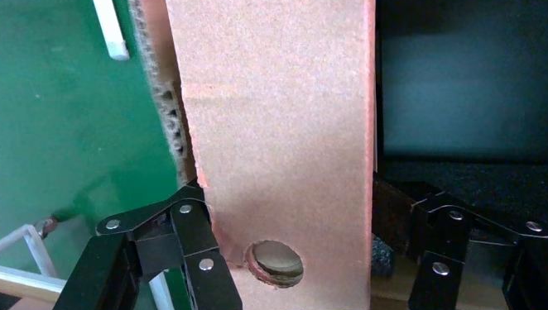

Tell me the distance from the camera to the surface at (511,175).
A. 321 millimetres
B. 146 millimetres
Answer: A
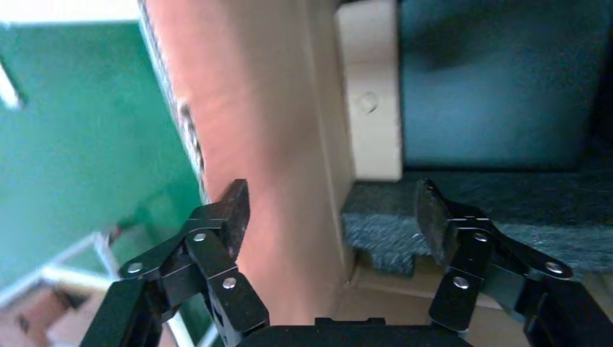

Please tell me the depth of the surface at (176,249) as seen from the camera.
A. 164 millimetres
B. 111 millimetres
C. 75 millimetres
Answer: B
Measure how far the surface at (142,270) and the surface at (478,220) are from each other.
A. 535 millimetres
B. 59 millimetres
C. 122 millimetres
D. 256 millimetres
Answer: C
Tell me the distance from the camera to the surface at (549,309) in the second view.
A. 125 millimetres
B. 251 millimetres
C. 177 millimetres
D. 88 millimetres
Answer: D
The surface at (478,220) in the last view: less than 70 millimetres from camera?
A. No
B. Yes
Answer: A
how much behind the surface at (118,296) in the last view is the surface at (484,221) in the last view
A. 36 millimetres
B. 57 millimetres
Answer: A
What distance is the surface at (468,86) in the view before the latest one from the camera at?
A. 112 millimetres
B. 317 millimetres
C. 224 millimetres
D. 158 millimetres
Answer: B
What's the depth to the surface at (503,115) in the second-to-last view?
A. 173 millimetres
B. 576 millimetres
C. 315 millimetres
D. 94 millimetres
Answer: C
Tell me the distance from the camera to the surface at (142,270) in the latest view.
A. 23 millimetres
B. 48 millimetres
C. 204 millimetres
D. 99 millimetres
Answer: D
